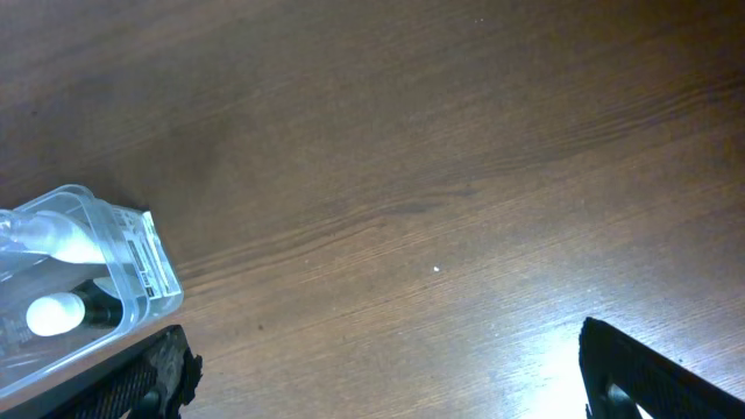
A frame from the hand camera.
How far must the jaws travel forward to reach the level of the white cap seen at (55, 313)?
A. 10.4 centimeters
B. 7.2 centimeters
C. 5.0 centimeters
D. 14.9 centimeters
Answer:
D
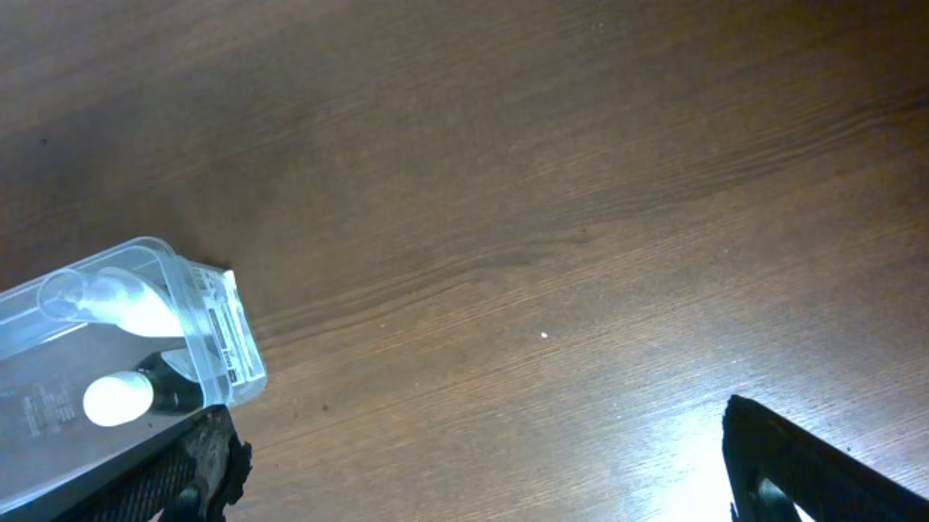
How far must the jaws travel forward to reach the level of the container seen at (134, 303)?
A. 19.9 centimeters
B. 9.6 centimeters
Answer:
A
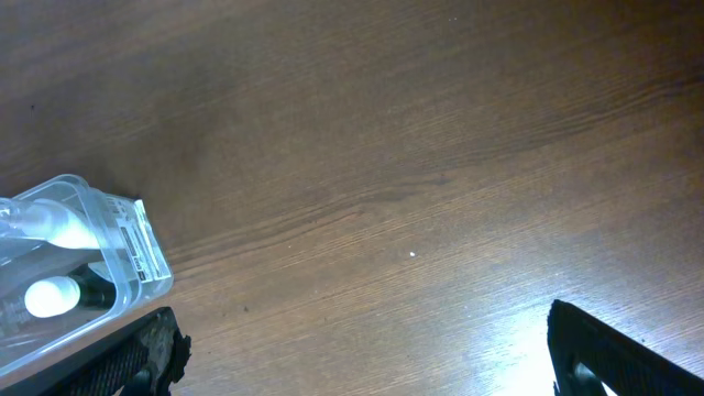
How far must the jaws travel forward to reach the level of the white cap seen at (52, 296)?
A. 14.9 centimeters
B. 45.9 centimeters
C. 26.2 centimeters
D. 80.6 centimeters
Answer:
A
